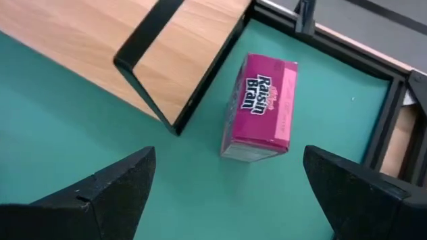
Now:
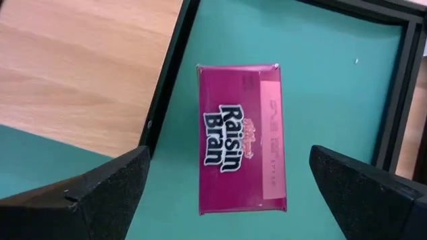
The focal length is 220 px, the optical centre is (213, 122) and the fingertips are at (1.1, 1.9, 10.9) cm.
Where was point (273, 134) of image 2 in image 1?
[287, 100]
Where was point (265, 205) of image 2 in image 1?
[275, 142]
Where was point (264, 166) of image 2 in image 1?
[278, 116]
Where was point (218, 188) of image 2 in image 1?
[248, 123]
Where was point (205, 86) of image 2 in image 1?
[250, 63]
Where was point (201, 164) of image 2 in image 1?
[239, 107]
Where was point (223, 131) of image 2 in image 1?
[257, 90]
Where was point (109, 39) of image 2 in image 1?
[177, 38]
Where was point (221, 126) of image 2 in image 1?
[256, 86]
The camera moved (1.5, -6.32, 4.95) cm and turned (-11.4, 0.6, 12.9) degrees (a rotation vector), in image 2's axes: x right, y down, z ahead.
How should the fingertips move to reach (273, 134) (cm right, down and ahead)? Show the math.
Same point in image 1: (287, 100)
Lens distortion: small
Without the rotation = (287, 100) rotated by (11.4, -0.6, -12.9) degrees = (276, 38)
Disparity in y = 38 - 134 = -96 px
Pixels from centre = 38 - 122 = -84 px
Depth = (focal length * move down - pixels from centre * move ahead) / disparity = (220 * (-6.32) - (-84) * 4.95) / (-96) = (-1390.4 - (-415.8)) / (-96) = -974.6 / (-96) = 10.2 cm
Right of the camera = (x - centre x) * depth / focal length = (273 - 213) * 10.2 / 220 = 2.8 cm
Down from the camera = (y - centre y) * depth / focal length = (134 - 122) * 10.2 / 220 = 0.6 cm
From the fingertips = (right, down, depth) - fingertips = (2.8, 0.6, 10.2) - (1.1, 1.9, 10.9) = (1.7, -1.3, -0.7) cm
Is that point where the fingertips would close? maybe
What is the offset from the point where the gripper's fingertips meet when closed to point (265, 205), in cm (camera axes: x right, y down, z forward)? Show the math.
Same point in image 1: (275, 142)
Lens distortion: small
Without the rotation = (275, 142) rotated by (11.4, -0.6, -12.9) degrees = (271, 84)
Disparity in y = 84 - 205 = -121 px
Pixels from centre = 84 - 122 = -38 px
Depth = (focal length * move down - pixels from centre * move ahead) / disparity = (220 * (-6.32) - (-38) * 4.95) / (-121) = (-1390.4 - (-188.1)) / (-121) = -1202.3 / (-121) = 9.9 cm
Right of the camera = (x - centre x) * depth / focal length = (265 - 213) * 9.9 / 220 = 2.3 cm
Down from the camera = (y - centre y) * depth / focal length = (205 - 122) * 9.9 / 220 = 3.7 cm
From the fingertips = (right, down, depth) - fingertips = (2.3, 3.7, 9.9) - (1.1, 1.9, 10.9) = (1.2, 1.8, -1.0) cm
Is that point where the fingertips would close? maybe
